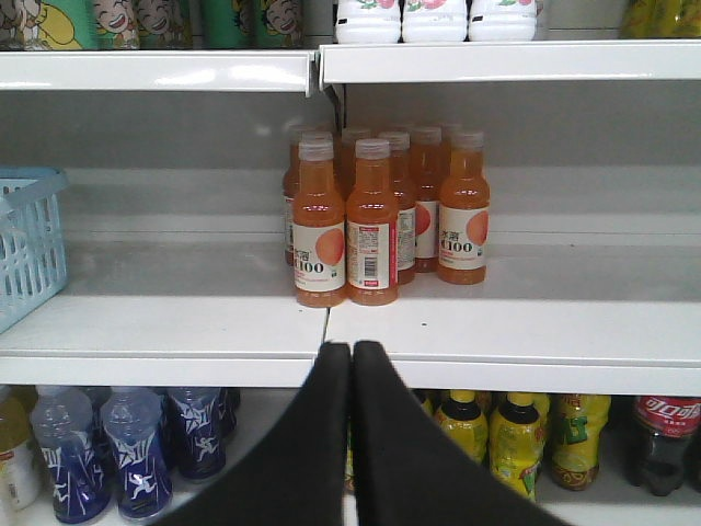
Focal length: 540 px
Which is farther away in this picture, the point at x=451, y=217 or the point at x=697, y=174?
point at x=697, y=174
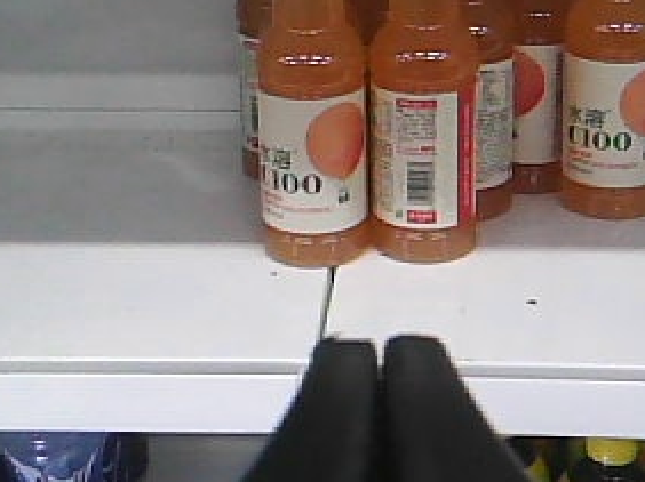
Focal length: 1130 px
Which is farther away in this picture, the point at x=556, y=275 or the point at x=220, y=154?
point at x=220, y=154
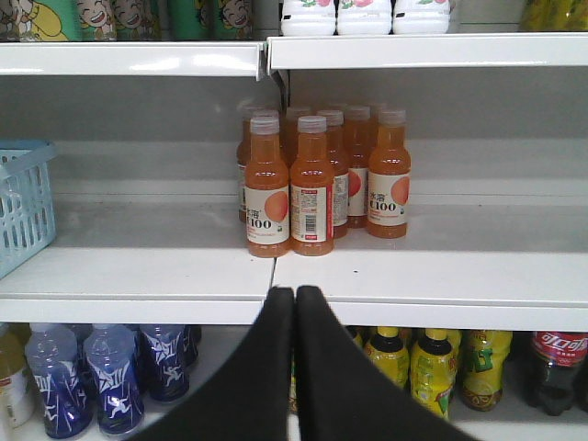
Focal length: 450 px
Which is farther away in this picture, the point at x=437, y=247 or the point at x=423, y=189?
point at x=423, y=189
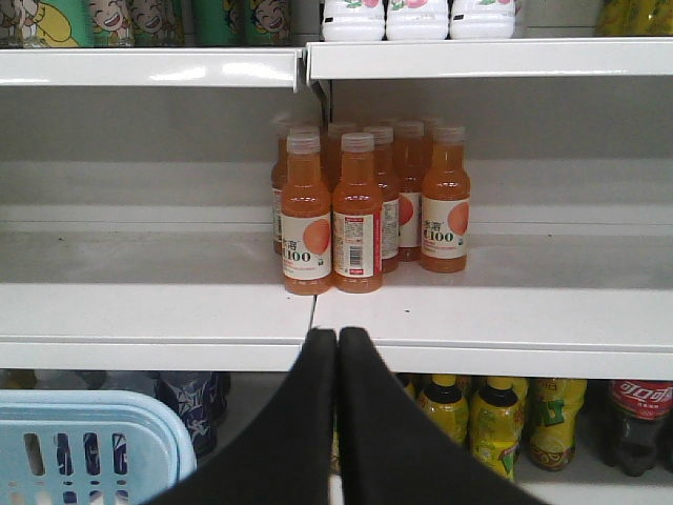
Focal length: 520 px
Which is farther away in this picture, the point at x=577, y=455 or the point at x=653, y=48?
point at x=577, y=455
